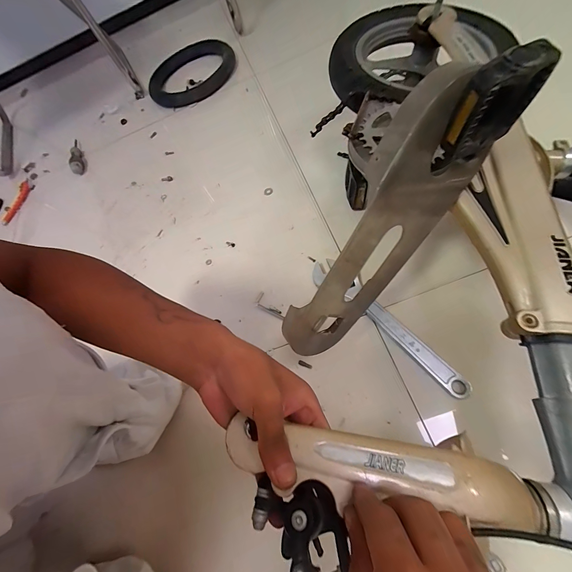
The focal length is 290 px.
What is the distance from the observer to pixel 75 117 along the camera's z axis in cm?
104.6

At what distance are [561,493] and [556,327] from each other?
0.135 metres

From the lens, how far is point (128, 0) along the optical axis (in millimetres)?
1092

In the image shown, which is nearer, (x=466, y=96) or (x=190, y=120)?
(x=466, y=96)

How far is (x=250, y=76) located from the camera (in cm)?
85.5

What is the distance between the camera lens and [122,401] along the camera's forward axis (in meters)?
0.293

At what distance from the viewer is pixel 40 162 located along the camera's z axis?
0.950m

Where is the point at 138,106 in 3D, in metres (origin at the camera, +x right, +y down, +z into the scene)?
(-0.463, -0.566, 0.911)

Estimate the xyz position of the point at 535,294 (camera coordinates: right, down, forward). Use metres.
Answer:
(0.245, 0.008, 0.285)

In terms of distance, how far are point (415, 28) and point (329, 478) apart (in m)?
0.604

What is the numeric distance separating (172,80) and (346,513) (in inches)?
48.28

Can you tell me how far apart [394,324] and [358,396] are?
4.84 inches

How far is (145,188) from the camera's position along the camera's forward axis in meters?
0.758

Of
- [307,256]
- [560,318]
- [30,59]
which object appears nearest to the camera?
[560,318]

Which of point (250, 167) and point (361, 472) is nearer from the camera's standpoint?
point (361, 472)

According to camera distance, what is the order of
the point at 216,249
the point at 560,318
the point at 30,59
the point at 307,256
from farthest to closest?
the point at 30,59 > the point at 216,249 > the point at 307,256 > the point at 560,318

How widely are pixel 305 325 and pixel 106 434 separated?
0.790 feet

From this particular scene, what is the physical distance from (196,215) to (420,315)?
1.677ft

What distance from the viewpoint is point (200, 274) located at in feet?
1.950

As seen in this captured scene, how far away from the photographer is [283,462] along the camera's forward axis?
0.203 meters

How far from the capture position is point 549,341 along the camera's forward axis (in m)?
0.270

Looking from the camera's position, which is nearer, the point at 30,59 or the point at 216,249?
the point at 216,249

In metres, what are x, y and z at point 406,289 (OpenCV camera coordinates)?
(0.197, 0.006, 0.473)
